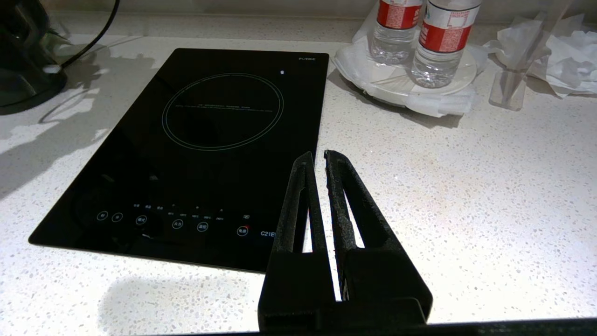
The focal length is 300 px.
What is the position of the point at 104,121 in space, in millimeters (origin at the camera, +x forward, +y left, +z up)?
(471, 309, 76)

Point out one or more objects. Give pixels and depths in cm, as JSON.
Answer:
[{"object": "counter", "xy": [466, 186], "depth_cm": 36.9}]

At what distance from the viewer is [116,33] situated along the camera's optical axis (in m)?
0.649

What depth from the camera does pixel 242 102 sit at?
0.480m

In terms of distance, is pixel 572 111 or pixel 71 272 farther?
pixel 572 111

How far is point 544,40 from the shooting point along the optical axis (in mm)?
389

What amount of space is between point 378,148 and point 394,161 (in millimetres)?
30

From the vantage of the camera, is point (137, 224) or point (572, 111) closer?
point (137, 224)

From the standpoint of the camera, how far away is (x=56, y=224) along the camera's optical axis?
0.349m

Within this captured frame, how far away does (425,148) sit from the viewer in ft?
1.345

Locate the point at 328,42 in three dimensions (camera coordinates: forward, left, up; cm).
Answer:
(58.9, -5.6, 24.9)

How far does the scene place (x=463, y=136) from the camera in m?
0.422

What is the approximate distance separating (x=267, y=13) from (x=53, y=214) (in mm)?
487

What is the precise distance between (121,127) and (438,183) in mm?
461

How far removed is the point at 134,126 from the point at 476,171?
48.9 cm

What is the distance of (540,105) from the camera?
0.460 meters

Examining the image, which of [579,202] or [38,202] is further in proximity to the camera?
[38,202]

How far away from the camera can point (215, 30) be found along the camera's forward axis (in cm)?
61.4
